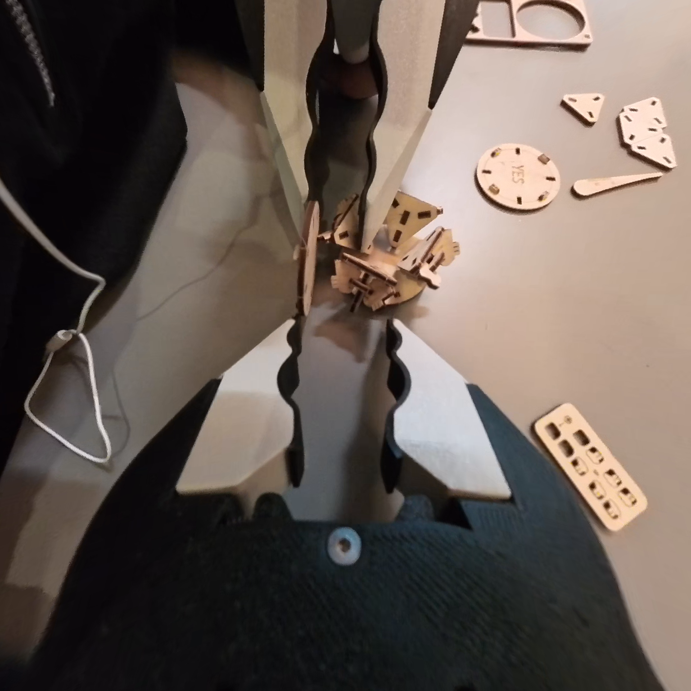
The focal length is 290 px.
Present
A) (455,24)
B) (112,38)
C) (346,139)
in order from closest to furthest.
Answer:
(455,24) → (112,38) → (346,139)

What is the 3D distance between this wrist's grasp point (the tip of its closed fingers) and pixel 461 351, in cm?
6.5

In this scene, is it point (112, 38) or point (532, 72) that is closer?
point (112, 38)

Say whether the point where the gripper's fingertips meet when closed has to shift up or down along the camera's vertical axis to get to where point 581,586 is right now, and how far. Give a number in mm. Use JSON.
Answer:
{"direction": "down", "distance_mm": 55}

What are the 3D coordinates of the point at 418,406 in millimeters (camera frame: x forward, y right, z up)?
(83, 21, -17)

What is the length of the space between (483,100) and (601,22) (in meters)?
0.139

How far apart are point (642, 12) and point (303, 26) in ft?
1.071

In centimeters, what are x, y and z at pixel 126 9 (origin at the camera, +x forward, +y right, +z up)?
(14.5, -11.0, 16.8)

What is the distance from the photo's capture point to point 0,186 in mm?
101

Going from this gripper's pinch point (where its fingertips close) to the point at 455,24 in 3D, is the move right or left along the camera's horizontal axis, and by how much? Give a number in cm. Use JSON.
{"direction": "right", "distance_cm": 4.3}

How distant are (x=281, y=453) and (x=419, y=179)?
0.192m

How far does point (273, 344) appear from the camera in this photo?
0.109 m

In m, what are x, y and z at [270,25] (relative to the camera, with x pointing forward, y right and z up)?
(0.114, -0.029, 0.126)

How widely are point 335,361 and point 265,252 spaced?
0.080 metres

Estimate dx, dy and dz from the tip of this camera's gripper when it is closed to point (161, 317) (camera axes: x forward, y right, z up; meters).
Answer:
(0.009, -0.103, 0.001)

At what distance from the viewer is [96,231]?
0.511 ft

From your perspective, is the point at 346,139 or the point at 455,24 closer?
the point at 455,24

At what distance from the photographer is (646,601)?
0.407ft

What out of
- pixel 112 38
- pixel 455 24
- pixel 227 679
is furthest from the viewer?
pixel 112 38

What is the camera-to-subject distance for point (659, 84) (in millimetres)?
215

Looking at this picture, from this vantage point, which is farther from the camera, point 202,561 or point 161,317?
point 161,317

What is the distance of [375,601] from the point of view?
4.4cm

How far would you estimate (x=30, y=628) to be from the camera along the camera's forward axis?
121mm

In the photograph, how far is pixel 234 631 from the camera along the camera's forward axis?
41 millimetres

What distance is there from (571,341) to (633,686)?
154 mm

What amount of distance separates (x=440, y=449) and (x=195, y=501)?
0.183 ft

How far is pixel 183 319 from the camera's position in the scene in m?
0.162
